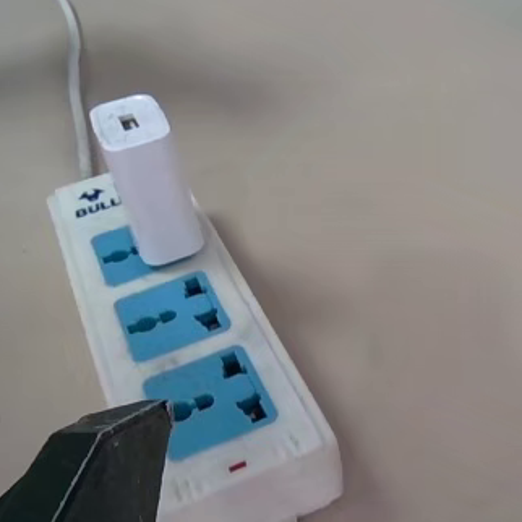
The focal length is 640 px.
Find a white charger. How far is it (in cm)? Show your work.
Pixel: (132, 125)
Endpoints: (120, 99), (179, 258)
Size in the image = √((179 − 120)² + (258 − 99)²) = 170 px
Physical size ≈ 5.7 cm
Depth = focal length × physical size / size in the image = 640 × 5.7 / 170 = 21.5 cm
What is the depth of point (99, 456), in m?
0.073
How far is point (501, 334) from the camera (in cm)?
24.1
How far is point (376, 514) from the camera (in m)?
0.194
